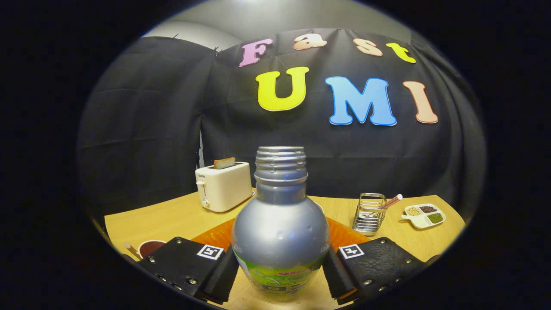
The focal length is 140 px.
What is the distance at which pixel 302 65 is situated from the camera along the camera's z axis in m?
0.605

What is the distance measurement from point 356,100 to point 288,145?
16.31 inches

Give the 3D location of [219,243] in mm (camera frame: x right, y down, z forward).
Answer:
(-44, 69, 79)

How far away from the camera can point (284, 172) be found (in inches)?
2.98

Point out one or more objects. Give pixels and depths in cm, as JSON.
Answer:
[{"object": "table", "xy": [172, 217], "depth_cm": 32.4}]

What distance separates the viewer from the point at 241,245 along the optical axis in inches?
2.68

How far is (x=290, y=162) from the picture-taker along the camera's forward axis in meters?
0.077

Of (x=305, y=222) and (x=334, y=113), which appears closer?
(x=305, y=222)

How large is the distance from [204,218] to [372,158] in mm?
696

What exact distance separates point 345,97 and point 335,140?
0.240 metres

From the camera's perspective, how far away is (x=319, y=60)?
0.562m

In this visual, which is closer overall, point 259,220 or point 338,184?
point 259,220

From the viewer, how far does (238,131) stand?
2.630ft

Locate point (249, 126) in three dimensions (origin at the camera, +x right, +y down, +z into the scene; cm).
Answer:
(-16.8, -22.0, 76.5)

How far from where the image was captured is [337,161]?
0.592 meters

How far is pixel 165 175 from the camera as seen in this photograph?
0.740 metres

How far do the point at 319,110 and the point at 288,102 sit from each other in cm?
17.0

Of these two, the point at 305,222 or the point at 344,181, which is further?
the point at 344,181
